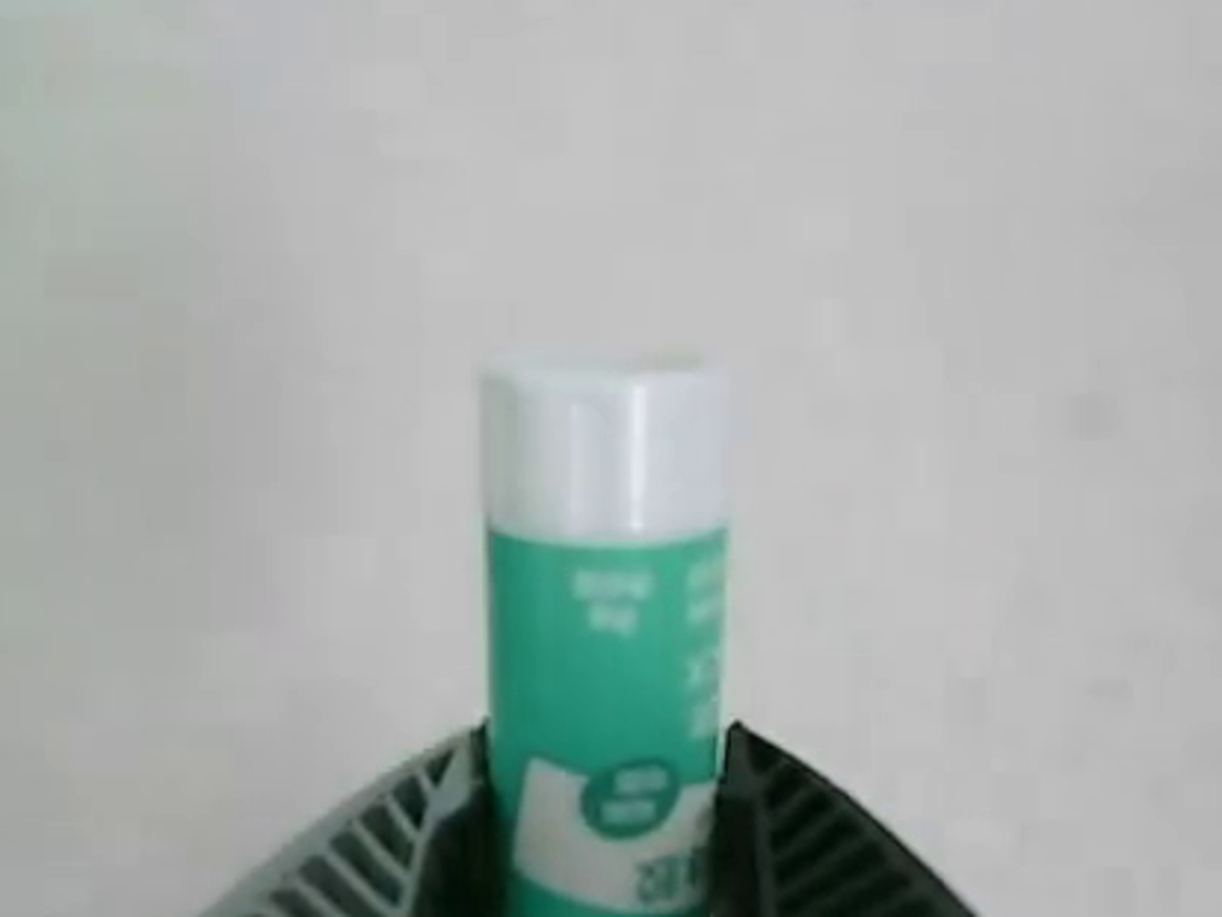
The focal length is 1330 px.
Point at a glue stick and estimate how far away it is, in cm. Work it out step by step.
Location: (563, 720)
Edge pixels: (498, 803), (711, 803)
Apparent size = 711 - 498 = 213 px
True size ≈ 1.9 cm
Depth = focal length · true size / apparent size = 1330 · 1.9 / 213 = 11.9 cm
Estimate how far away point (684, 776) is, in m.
0.117
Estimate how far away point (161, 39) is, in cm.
25.8
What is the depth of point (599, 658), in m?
0.113
